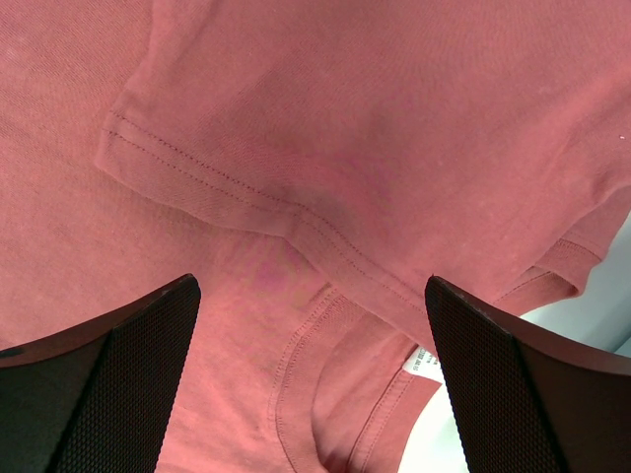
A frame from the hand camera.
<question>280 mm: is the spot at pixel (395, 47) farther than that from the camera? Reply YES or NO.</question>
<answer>NO.</answer>
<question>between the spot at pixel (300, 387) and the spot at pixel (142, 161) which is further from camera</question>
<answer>spot at pixel (300, 387)</answer>
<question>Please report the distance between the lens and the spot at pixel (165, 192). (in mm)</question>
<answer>148</answer>
